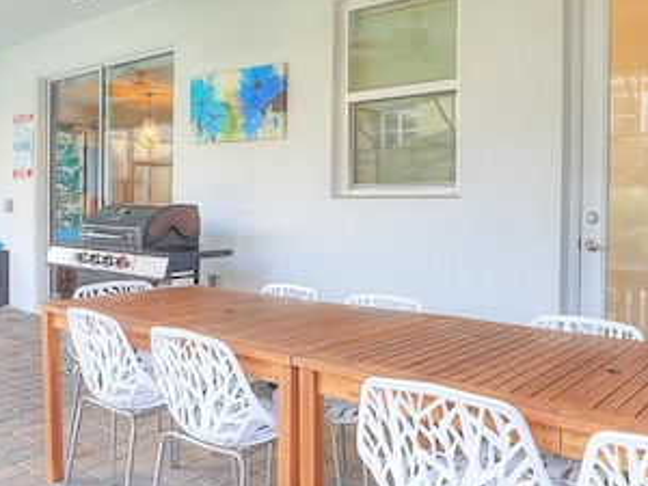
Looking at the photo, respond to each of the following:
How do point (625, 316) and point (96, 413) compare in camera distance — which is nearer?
point (625, 316)

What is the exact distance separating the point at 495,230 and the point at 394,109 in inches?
39.4

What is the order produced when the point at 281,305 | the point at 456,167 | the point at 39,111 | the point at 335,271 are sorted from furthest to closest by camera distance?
1. the point at 39,111
2. the point at 335,271
3. the point at 456,167
4. the point at 281,305

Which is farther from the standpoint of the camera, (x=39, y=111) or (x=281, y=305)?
(x=39, y=111)

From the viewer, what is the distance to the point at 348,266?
3731 millimetres

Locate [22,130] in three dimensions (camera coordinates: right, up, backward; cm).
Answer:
(-293, 113, -639)

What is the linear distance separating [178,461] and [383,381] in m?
1.79

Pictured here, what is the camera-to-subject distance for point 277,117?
4017mm

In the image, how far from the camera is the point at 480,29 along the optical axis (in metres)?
3.04

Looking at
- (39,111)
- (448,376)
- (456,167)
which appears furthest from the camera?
(39,111)

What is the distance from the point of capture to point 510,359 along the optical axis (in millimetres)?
1660

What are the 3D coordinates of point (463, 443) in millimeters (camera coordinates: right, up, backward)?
(305, -430, -1316)

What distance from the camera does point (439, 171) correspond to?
337 cm

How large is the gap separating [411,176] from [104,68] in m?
3.37

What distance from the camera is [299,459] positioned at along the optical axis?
1748mm

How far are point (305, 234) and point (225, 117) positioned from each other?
108 centimetres

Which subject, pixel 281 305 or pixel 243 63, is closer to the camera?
pixel 281 305

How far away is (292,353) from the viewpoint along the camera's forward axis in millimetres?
1762

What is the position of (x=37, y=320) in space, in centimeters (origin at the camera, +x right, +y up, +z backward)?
(-262, -71, -612)

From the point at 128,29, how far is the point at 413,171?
9.87ft

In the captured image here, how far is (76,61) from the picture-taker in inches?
225

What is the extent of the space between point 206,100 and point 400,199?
71.8 inches

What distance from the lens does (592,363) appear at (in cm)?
159
